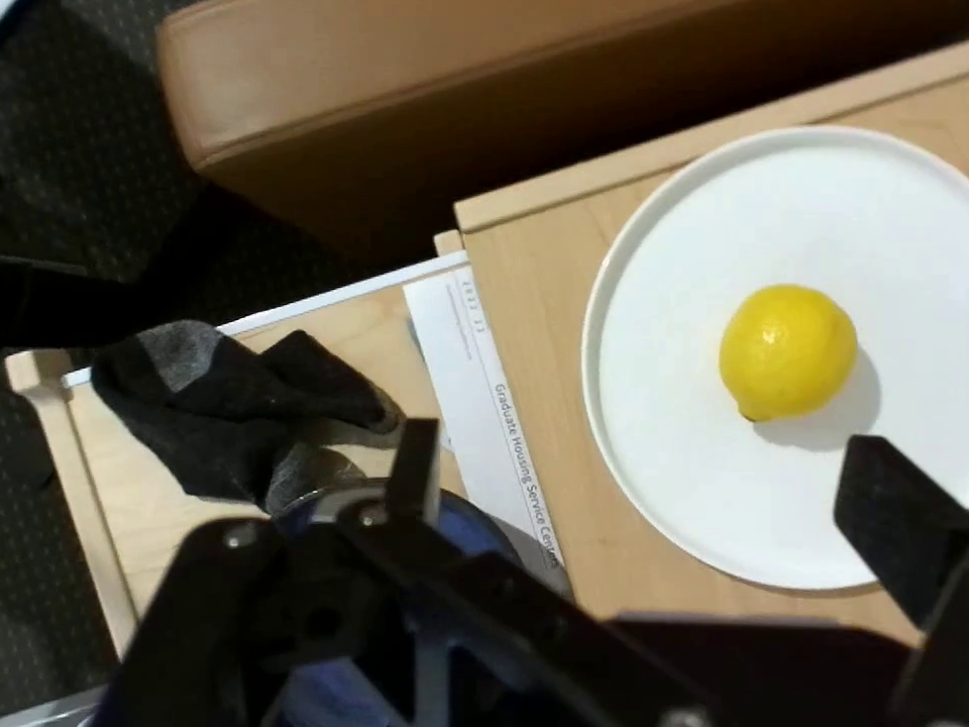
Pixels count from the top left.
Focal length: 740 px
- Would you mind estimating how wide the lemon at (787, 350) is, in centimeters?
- That'd be about 6.9 cm.
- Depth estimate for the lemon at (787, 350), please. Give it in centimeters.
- 37.3 cm or so.
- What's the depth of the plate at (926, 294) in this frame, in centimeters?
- Roughly 42.8 cm.
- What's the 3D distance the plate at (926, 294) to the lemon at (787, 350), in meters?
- Estimated: 0.120 m.
